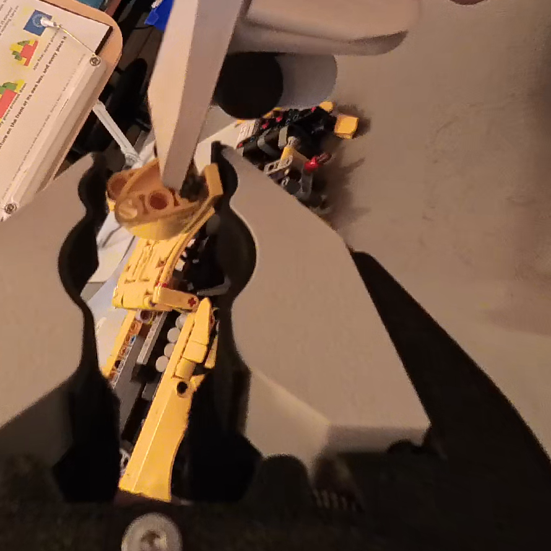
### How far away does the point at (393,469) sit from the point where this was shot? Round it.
3 in

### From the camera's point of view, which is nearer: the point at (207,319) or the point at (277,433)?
The point at (277,433)

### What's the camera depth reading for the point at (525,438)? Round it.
3 in

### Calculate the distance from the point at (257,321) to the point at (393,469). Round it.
1 in

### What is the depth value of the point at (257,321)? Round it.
3 in

